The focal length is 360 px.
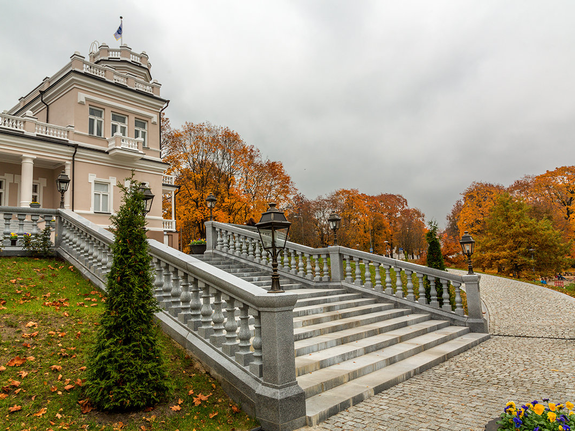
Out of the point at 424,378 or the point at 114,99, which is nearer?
the point at 424,378

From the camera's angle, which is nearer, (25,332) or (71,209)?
(25,332)

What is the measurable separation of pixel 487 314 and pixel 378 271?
5.95m

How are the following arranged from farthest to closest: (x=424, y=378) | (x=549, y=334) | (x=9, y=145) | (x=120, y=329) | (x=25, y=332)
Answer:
(x=9, y=145), (x=549, y=334), (x=424, y=378), (x=25, y=332), (x=120, y=329)

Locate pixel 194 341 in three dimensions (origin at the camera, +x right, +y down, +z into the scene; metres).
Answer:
(-1.36, 1.84, 5.24)

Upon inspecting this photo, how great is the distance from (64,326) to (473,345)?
27.1 feet

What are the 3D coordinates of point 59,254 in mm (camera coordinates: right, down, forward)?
(-6139, 1051, 9532)

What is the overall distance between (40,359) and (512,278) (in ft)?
88.2

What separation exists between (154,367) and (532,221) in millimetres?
30626

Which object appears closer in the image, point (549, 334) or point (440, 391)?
point (440, 391)

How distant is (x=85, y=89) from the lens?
2063cm

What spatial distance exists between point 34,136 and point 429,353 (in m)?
20.7

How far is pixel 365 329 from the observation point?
7.42m

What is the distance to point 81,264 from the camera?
8550mm

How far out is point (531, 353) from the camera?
7586 millimetres

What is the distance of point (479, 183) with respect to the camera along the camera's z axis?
46.4 metres

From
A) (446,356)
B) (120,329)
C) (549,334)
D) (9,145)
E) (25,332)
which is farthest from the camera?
(9,145)

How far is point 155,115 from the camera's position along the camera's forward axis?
24334 millimetres

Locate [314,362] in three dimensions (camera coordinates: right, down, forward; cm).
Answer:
(42, 225, 555)

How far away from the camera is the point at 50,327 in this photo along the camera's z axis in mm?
5242

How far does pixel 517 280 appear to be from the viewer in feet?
75.5

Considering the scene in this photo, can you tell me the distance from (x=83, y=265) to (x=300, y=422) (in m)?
6.66

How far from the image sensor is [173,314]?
5.84 meters
